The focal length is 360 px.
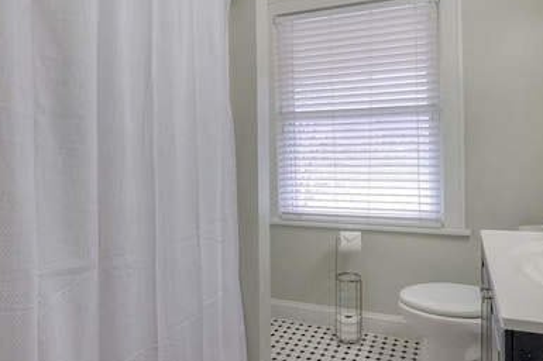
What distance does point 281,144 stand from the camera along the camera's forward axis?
8.14 feet

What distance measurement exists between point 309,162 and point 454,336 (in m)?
1.26

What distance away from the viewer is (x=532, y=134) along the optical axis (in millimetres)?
1859

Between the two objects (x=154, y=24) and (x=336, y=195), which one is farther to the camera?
(x=336, y=195)

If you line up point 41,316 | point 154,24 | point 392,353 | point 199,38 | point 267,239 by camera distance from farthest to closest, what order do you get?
1. point 392,353
2. point 267,239
3. point 199,38
4. point 154,24
5. point 41,316

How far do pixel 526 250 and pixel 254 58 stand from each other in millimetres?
1264

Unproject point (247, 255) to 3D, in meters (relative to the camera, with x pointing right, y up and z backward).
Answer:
(-0.10, -0.34, -1.70)

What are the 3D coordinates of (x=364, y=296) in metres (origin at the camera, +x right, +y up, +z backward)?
(0.60, -0.73, -2.32)

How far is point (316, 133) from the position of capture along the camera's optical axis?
2.37 meters

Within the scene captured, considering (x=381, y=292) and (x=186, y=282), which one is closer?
(x=186, y=282)

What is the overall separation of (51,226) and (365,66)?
1918 mm

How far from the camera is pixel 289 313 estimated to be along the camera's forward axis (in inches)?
99.2

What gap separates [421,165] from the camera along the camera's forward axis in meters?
2.12

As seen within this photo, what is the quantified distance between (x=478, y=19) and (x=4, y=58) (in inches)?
85.5

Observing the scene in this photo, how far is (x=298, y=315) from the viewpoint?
2.49m

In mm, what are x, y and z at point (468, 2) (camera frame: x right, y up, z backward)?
(1126, 1015, -1910)

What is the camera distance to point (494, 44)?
1885 mm

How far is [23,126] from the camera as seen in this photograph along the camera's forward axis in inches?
27.9

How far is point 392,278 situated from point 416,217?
405mm

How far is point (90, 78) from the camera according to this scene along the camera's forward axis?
860 mm

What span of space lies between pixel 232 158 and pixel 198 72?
1.33 feet

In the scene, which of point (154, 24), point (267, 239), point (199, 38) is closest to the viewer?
point (154, 24)

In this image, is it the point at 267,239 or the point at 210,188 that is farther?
the point at 267,239
